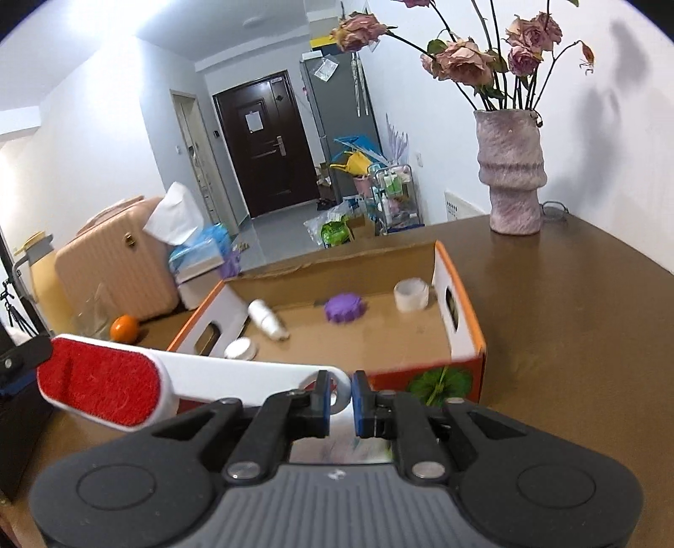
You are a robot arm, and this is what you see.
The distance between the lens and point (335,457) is 20.7 cm.
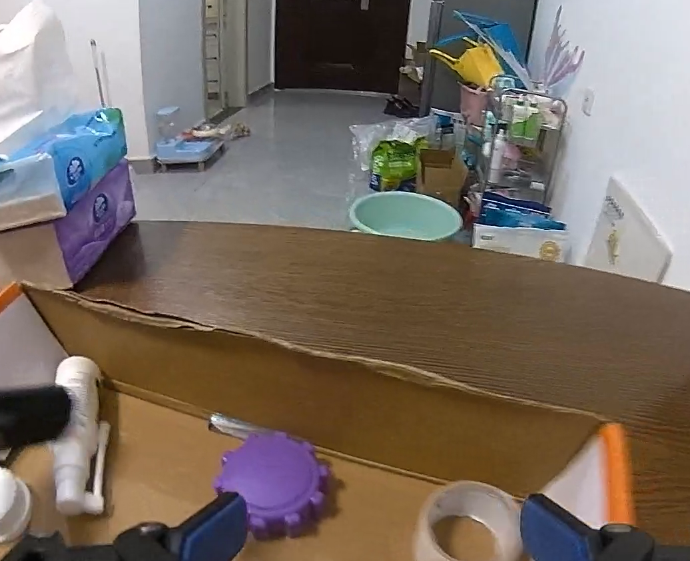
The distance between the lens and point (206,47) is 313.0 cm.
